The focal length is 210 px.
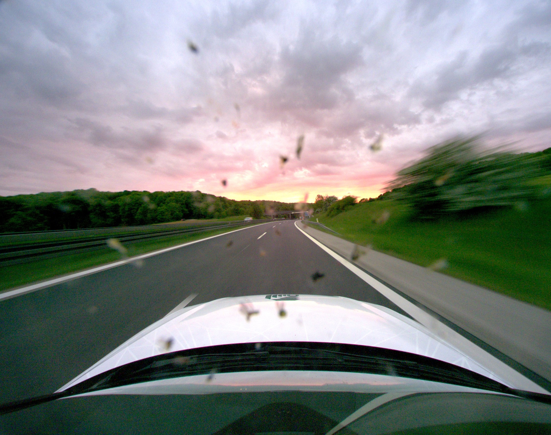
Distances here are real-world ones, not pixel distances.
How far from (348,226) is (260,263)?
669 inches

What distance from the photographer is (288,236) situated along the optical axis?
16415mm

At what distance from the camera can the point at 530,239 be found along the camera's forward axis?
672 cm

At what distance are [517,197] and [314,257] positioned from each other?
33.5 ft

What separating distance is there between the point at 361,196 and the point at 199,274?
39975 millimetres

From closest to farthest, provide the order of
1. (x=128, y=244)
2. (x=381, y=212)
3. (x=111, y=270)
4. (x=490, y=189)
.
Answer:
(x=111, y=270) → (x=128, y=244) → (x=490, y=189) → (x=381, y=212)

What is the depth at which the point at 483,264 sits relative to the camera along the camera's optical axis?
5.13m

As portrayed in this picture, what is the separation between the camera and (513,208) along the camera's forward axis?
8915 mm

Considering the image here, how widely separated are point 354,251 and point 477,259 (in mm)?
4134

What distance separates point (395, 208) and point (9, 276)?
23659 millimetres

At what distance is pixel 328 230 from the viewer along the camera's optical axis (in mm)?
20816

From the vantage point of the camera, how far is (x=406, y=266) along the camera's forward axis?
6.14 metres

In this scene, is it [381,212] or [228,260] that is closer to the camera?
[228,260]

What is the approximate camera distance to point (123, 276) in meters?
5.48

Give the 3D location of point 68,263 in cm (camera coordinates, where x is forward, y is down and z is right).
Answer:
(664, 150, -678)

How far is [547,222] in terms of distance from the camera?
23.2ft

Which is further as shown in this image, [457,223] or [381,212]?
[381,212]

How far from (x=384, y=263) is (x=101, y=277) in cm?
814

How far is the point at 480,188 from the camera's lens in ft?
34.1

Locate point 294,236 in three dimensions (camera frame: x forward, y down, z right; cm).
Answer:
(1611, 159, 115)

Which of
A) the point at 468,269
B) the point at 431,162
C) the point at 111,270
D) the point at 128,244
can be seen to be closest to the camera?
the point at 468,269

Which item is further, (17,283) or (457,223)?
(457,223)

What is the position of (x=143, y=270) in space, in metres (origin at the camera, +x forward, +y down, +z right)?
(6.20, 1.60, -4.09)
